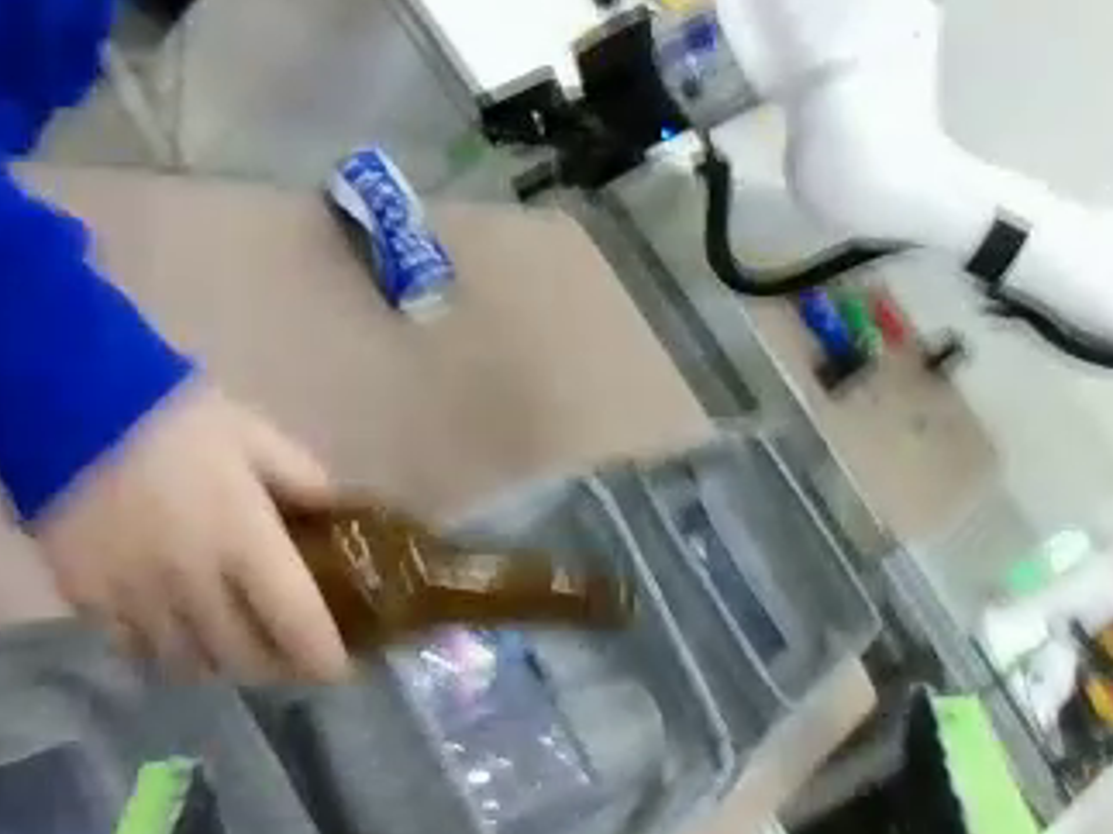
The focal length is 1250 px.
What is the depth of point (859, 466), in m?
2.11
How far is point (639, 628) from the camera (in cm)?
80.5
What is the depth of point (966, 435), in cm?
280.9
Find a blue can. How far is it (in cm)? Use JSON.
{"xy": [394, 229], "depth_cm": 95.5}
